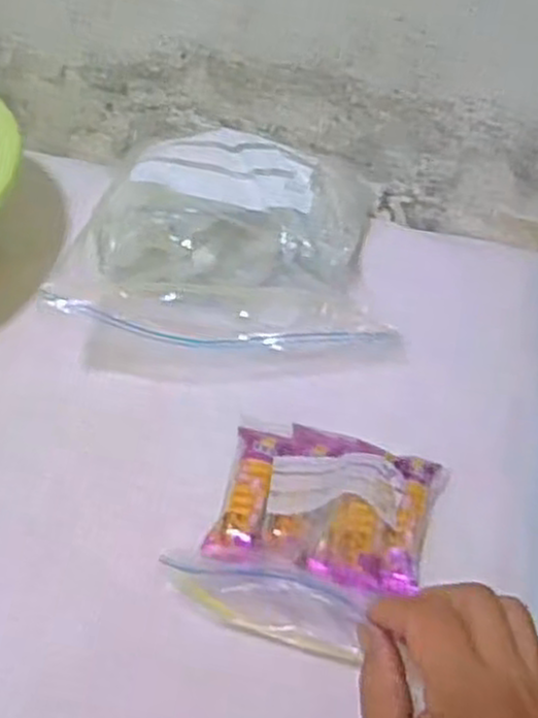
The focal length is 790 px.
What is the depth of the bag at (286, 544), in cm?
43.1
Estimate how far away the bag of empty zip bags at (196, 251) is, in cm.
58.7
